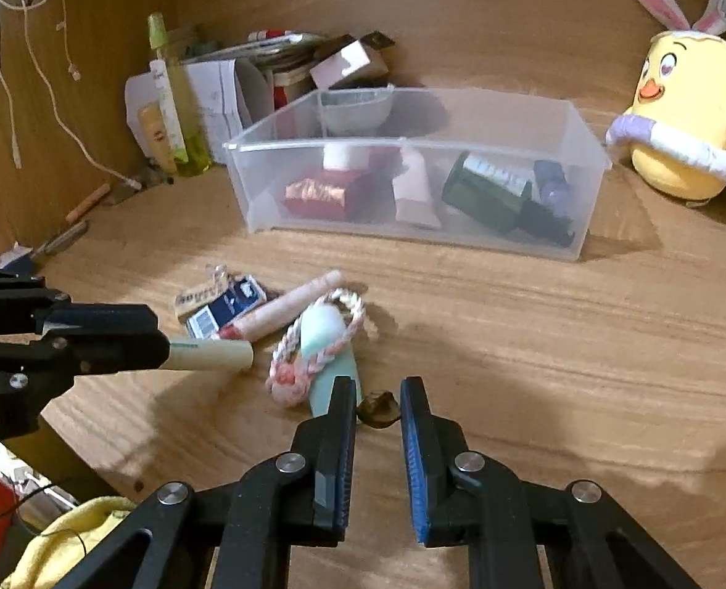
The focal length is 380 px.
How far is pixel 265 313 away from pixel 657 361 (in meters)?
0.22

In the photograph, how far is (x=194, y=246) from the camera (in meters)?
0.30

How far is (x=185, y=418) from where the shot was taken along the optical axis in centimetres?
17.3

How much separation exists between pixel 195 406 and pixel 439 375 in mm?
125

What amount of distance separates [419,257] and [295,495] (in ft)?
0.65

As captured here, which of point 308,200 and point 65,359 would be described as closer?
point 65,359

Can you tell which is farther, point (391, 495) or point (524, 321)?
point (524, 321)

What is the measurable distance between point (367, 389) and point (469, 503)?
0.11 meters

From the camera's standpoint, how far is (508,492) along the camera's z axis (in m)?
0.07

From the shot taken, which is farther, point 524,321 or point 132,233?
point 132,233

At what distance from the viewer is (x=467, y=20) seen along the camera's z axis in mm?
355

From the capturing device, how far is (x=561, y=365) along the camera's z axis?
0.560ft

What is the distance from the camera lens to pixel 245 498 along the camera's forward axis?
6.5 cm

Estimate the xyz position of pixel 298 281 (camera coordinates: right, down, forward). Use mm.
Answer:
(-42, -9, 246)

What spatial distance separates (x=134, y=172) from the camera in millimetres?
483

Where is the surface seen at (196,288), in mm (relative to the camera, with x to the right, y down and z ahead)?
(-110, -4, 236)

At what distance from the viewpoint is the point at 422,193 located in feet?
0.77

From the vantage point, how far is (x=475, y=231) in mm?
241

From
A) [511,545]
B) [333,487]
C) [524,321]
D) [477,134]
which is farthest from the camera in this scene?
[477,134]

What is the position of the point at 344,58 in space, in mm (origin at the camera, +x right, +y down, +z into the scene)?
(-23, -270, 377)

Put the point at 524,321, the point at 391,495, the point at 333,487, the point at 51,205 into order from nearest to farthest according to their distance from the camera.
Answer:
1. the point at 333,487
2. the point at 391,495
3. the point at 524,321
4. the point at 51,205

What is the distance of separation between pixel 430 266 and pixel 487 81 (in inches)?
12.19

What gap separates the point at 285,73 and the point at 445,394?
38.9cm
